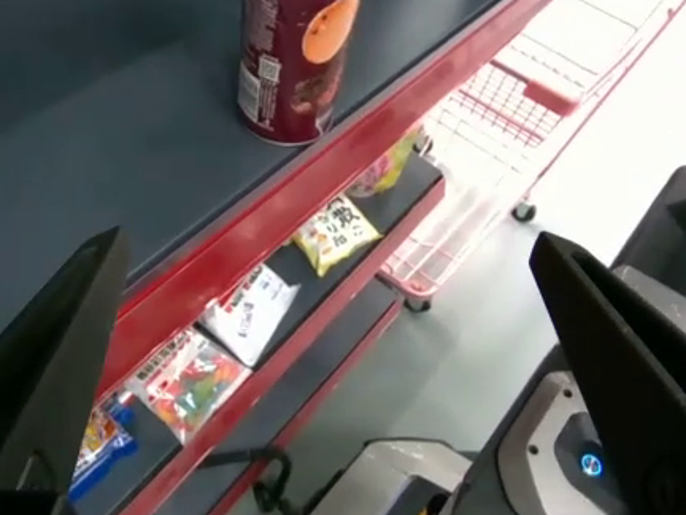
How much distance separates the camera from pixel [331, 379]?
approximately 1.139 m
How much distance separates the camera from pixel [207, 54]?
approximately 0.375 m
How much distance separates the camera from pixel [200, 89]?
approximately 0.353 m
